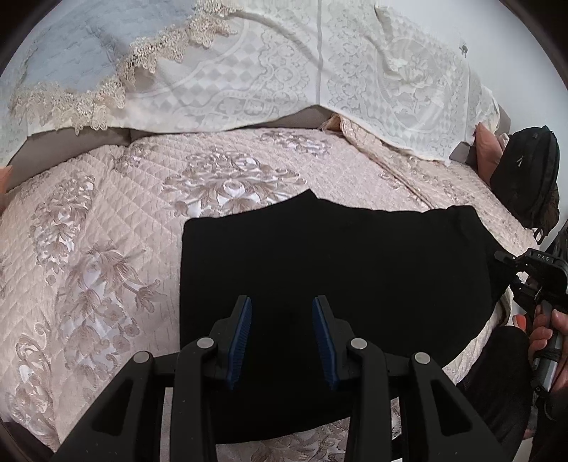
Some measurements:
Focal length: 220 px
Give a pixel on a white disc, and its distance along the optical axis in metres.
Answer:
This photo doesn't show any white disc.
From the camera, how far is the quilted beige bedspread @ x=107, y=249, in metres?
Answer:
approx. 0.191 m
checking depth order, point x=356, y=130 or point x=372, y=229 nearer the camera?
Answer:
point x=372, y=229
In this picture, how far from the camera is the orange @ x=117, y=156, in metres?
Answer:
I don't see an orange.
